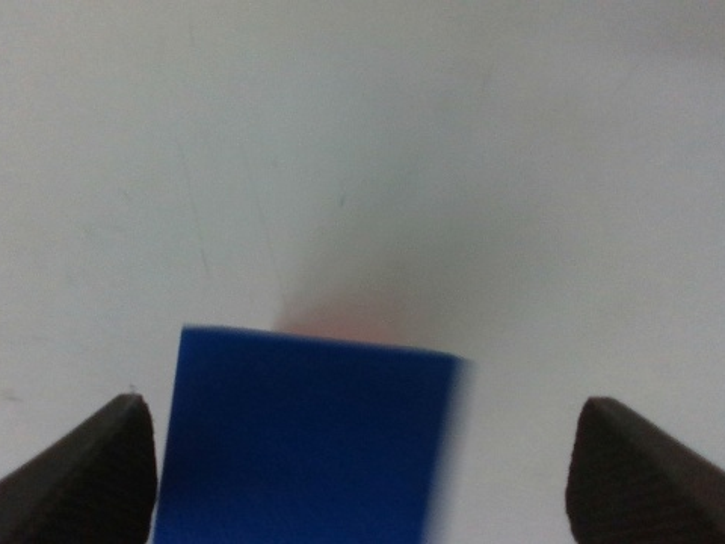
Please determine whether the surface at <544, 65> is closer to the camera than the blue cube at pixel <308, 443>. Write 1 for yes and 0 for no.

0

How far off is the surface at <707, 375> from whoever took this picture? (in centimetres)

around 28.2 cm

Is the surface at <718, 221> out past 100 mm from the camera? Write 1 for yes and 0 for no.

1

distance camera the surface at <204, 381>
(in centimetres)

around 13.3 cm

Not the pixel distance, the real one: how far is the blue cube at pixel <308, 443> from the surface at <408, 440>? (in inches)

around 0.8 in

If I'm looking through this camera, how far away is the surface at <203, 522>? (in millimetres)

around 129 mm

